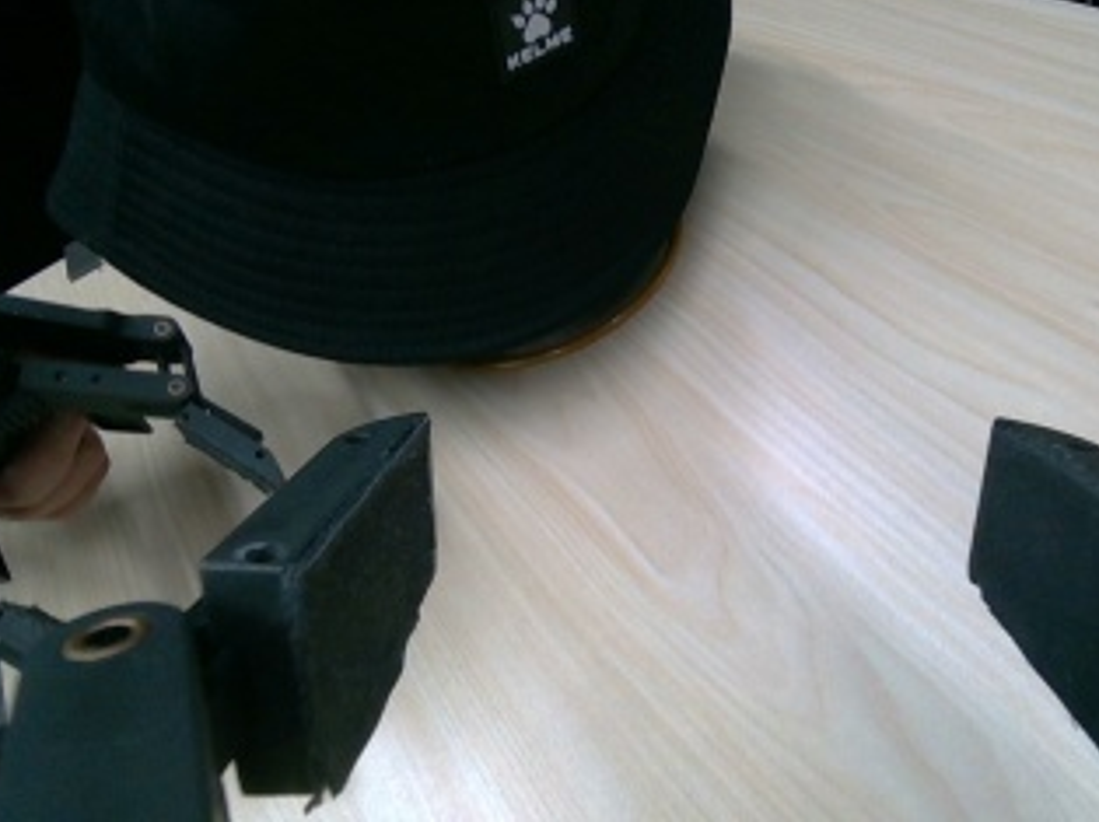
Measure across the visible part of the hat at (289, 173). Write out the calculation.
True span: about 24.3 cm
Endpoints: (57, 173), (694, 173)
Apparent span = 694 - 57 = 637 px
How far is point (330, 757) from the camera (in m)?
0.07
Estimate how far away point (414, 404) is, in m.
0.35
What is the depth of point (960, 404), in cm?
27.6
